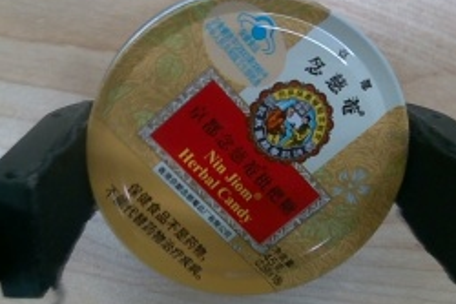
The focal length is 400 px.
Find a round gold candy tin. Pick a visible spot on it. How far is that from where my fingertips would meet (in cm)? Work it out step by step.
Where the fingertips would meet: pixel (240, 126), depth ≈ 11.2 cm
Round gold candy tin: pixel (247, 139), depth ≈ 7.1 cm
Ahead = object depth − fingertip depth = 7.1 − 11.2 = -4.1 cm
Right of the fingertips ≈ -0.2 cm
Down from the fingertips ≈ 0.0 cm
Distance = √(ahead² + right² + down²) = √((-4.1)² + (-0.2)² + 0.0²) = 4.1 cm
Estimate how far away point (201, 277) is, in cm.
8.9
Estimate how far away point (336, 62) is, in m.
0.069
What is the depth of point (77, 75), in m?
0.102
